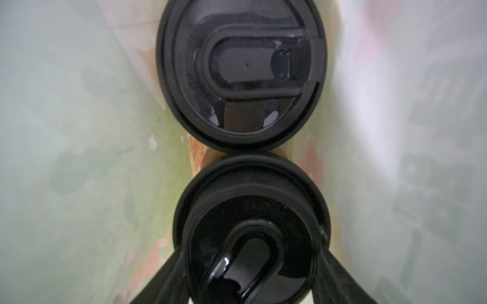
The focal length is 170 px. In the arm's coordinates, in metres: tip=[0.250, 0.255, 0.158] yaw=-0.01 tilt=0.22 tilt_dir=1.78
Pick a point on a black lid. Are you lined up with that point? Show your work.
Black lid: pixel (251, 215)
Spot straight below the gripper: (248, 247)
Offset right in the picture: about 0.002 m
Offset up in the picture: about 0.026 m
Picture right, in the arm's axes = (cos(yaw), sin(yaw)) = (cos(-0.01), sin(-0.01)) = (1.000, -0.010)
Picture up, in the arm's axes = (-sin(yaw), cos(yaw)) = (0.010, 1.000)
Move = offset right * picture right + offset up * picture up = 0.002 * (1.000, -0.010) + 0.026 * (0.010, 1.000) = (0.002, 0.026) m
Target = tip + move = (0.250, 0.255) + (0.002, 0.026) = (0.252, 0.281) m
Distance to move = sqrt(0.002^2 + 0.026^2) = 0.026 m
Lined up (within 0.02 m)? 0.026 >= 0.02, so no
